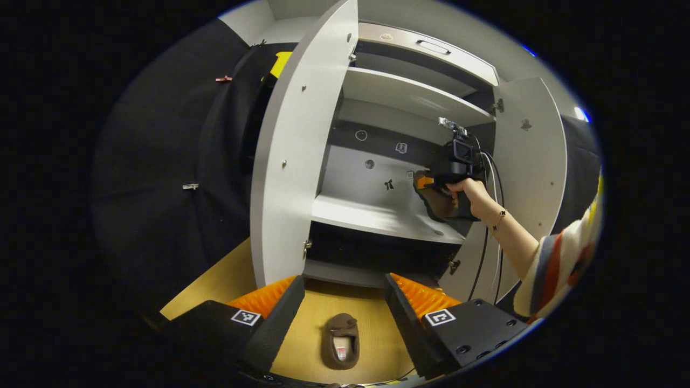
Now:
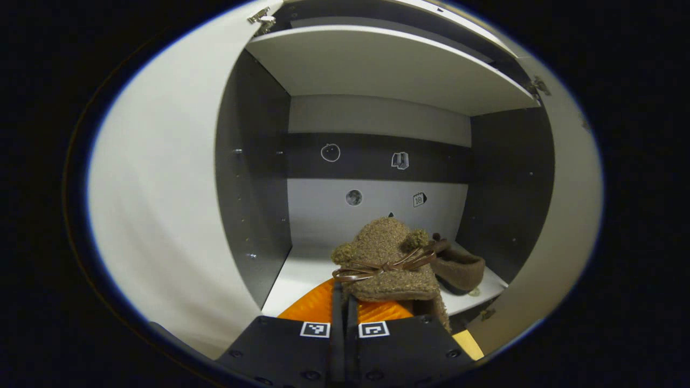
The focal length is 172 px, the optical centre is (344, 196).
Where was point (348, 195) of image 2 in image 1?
[368, 164]
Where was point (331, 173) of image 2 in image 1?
[361, 150]
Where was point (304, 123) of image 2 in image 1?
[351, 118]
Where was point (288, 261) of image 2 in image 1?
[321, 197]
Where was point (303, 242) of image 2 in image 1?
[331, 191]
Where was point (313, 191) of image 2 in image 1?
[348, 158]
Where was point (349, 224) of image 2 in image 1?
[365, 183]
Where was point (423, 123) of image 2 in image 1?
[421, 130]
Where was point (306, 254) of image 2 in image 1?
[333, 197]
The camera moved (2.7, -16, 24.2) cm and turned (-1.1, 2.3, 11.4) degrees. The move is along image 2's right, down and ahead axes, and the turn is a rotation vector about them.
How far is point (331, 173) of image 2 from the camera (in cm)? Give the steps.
In image 1: (361, 150)
Lens distortion: too large to triangulate
Estimated depth ≈ 38.8 cm
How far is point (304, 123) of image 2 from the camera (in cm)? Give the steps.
In image 1: (351, 118)
Lens distortion: too large to triangulate
Estimated depth ≈ 36.1 cm
